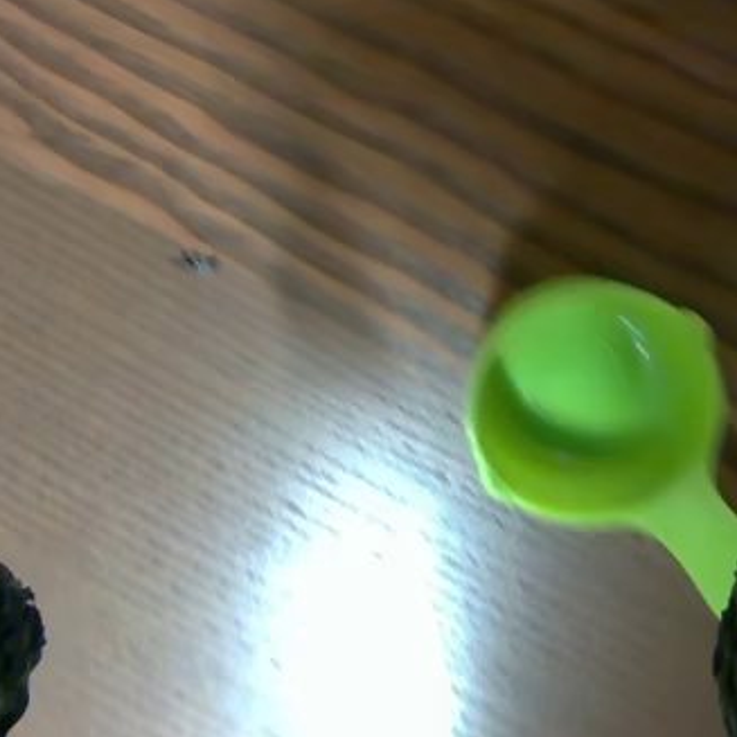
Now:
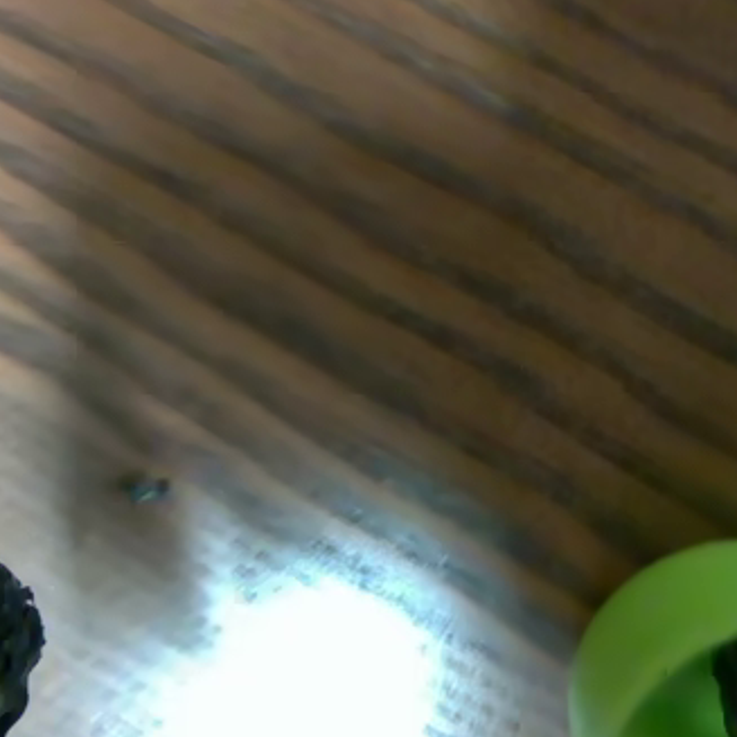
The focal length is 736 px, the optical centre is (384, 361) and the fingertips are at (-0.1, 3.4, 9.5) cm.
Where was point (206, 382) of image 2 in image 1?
[238, 187]
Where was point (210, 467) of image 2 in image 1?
[243, 246]
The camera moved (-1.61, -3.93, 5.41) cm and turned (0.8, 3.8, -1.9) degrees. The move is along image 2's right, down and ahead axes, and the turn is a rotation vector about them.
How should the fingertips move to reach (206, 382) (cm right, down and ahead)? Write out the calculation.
Same point in image 1: (238, 187)
Lens distortion: small
Corrected for the turn = (238, 187) rotated by (-0.8, -3.8, 1.9) degrees = (193, 190)
Disparity in y = 190 − 382 = -192 px
Pixels from centre = 190 − 361 = -171 px
Depth = (focal length × move down − pixels from centre × move ahead) / disparity = (736 × (-3.93) − (-171) × 5.41) / (-192) = (-2892.48 − (-925.11)) / (-192) = -1967.37 / (-192) = 10.2 cm
Right of the camera = (x − centre x) × depth / focal length = (206 − 384) × 10.2 / 736 = -2.5 cm
Down from the camera = (y − centre y) × depth / focal length = (382 − 361) × 10.2 / 736 = 0.3 cm
Offset = (right, down, depth) − fingertips = (-2.5, 0.3, 10.2) − (-0.1, 3.4, 9.5) = (-2.4, -3.1, 0.7) cm
Between the fingers? no
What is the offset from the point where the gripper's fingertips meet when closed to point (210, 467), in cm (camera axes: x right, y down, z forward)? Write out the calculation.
Same point in image 1: (243, 246)
Lens distortion: small
Corrected for the turn = (243, 246) rotated by (-0.8, -3.8, 1.9) degrees = (196, 249)
Disparity in y = 249 − 467 = -218 px
Pixels from centre = 249 − 361 = -112 px
Depth = (focal length × move down − pixels from centre × move ahead) / disparity = (736 × (-3.93) − (-112) × 5.41) / (-218) = (-2892.48 − (-605.92)) / (-218) = -2286.56 / (-218) = 10.5 cm
Right of the camera = (x − centre x) × depth / focal length = (210 − 384) × 10.5 / 736 = -2.5 cm
Down from the camera = (y − centre y) × depth / focal length = (467 − 361) × 10.5 / 736 = 1.5 cm
Offset = (right, down, depth) − fingertips = (-2.5, 1.5, 10.5) − (-0.1, 3.4, 9.5) = (-2.4, -1.9, 1.0) cm
Between the fingers? no
